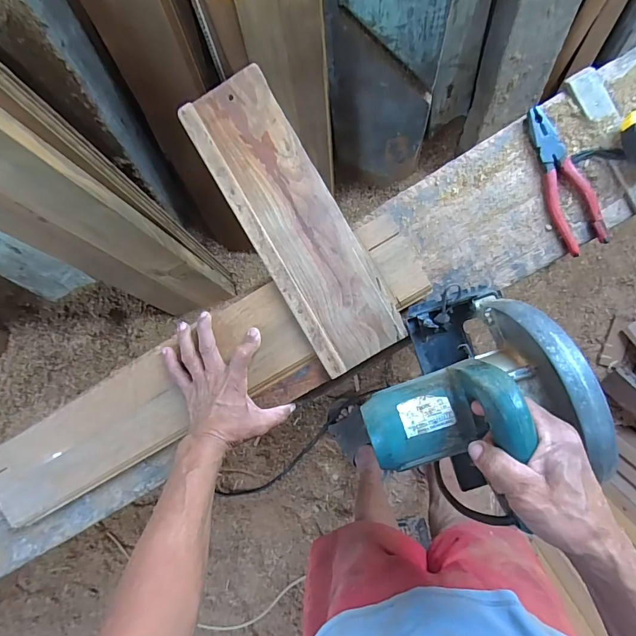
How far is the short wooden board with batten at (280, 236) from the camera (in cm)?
53.0
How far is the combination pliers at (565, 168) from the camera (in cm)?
52.6
